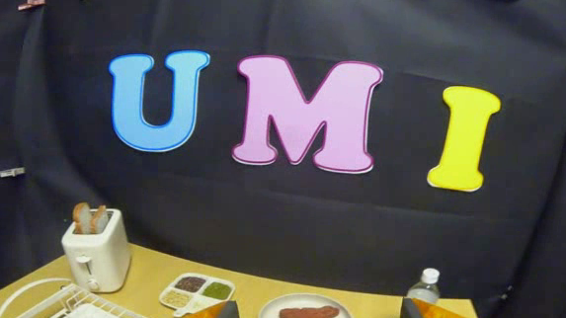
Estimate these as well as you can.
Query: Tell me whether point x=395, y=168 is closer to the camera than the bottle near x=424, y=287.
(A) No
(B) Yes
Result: (A)
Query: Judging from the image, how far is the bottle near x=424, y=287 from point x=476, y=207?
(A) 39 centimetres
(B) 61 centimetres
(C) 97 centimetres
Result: (A)
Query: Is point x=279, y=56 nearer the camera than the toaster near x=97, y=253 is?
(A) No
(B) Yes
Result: (A)
